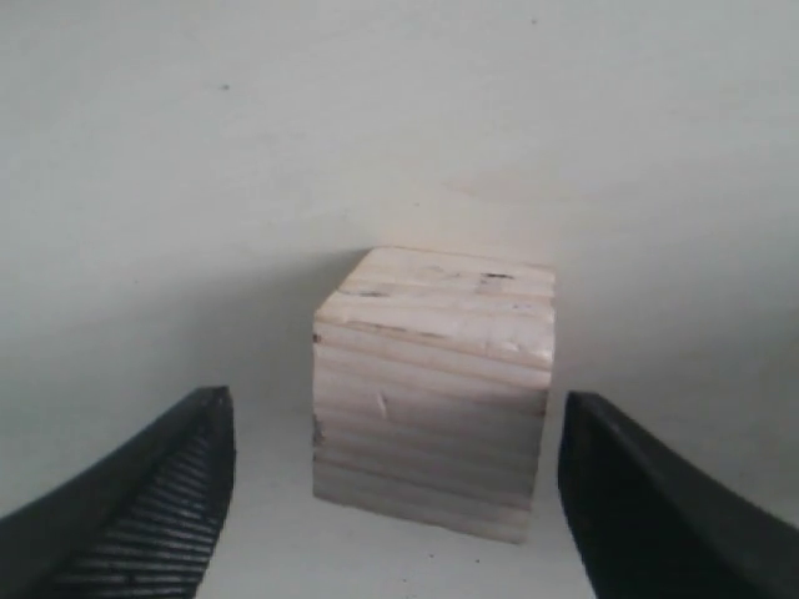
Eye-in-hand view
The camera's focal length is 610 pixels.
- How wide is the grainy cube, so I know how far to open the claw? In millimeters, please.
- about 50 mm
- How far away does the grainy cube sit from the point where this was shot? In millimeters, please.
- about 131 mm
